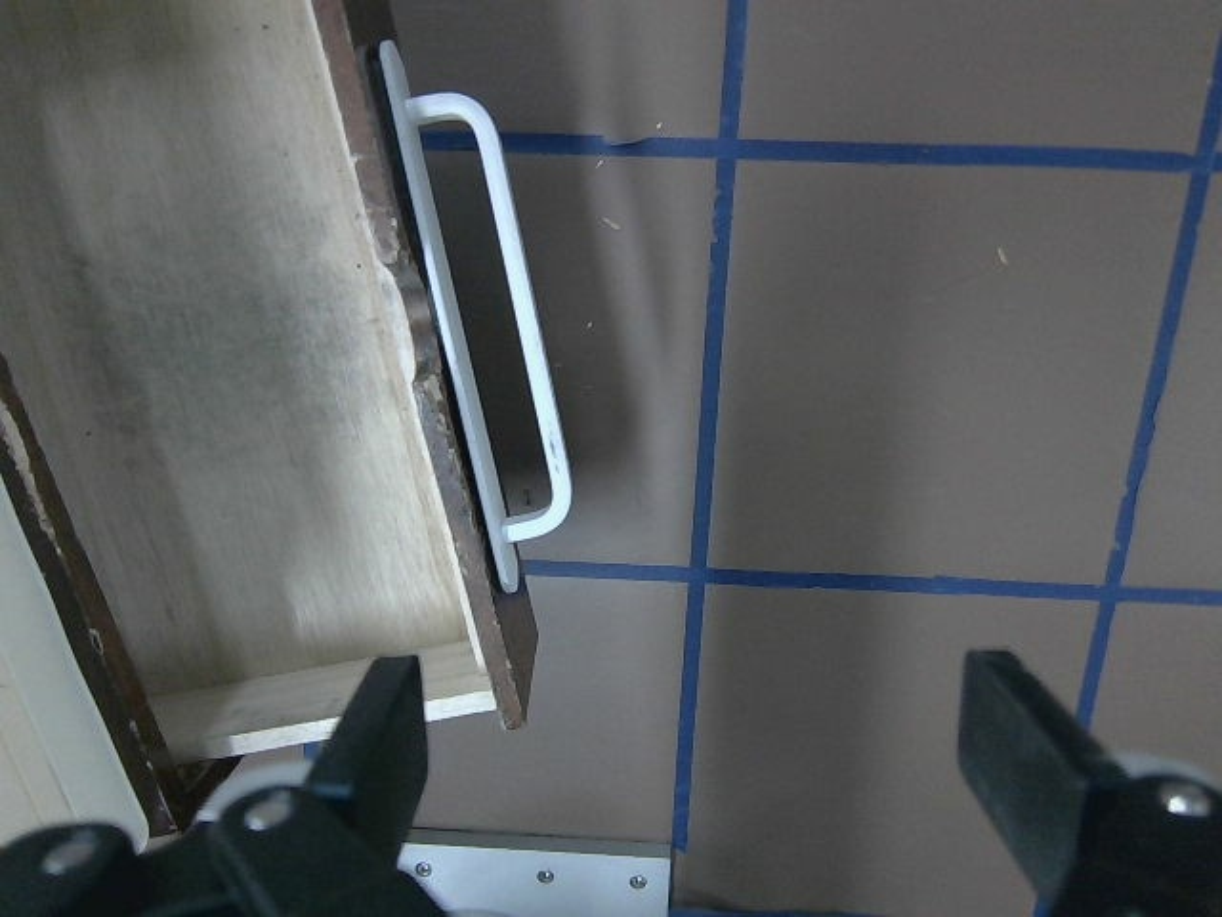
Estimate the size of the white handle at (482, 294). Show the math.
True span: about 16.4 cm
Endpoints: (438, 93), (535, 536)
Span in pixels = sqrt((535 - 438)^2 + (536 - 93)^2) = 453 px
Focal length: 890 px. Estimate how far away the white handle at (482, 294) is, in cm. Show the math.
Distance from the camera = focal length * true span / span in pixels = 890 * 16.4 / 453 = 32.2 cm
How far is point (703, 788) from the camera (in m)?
0.565
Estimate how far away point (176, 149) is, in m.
0.347
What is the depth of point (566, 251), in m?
0.472
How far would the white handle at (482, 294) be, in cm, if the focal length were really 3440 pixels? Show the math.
Distance from the camera = focal length * true span / span in pixels = 3440 * 16.4 / 453 = 124.5 cm
